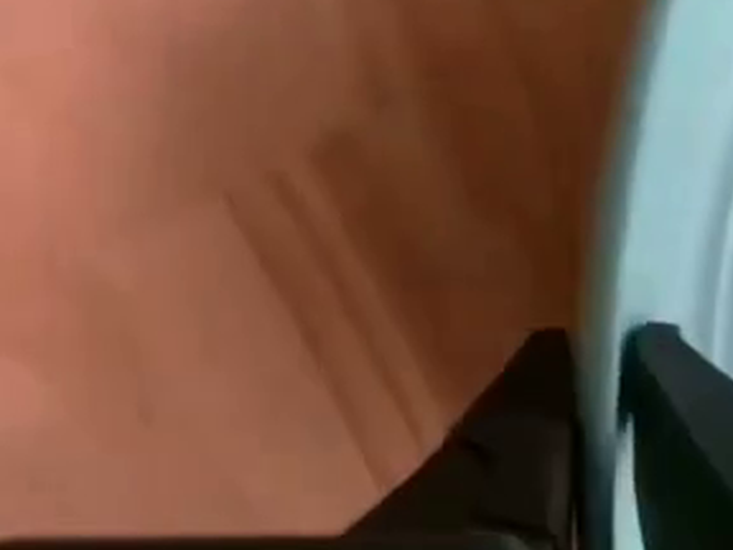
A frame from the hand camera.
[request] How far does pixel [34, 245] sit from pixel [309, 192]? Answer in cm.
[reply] 3.3 cm
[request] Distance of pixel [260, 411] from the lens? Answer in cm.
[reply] 11.3 cm
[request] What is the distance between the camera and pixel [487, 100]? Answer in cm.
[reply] 10.4 cm
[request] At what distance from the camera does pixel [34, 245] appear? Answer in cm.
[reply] 10.7 cm
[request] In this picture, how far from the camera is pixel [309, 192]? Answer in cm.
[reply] 10.6 cm
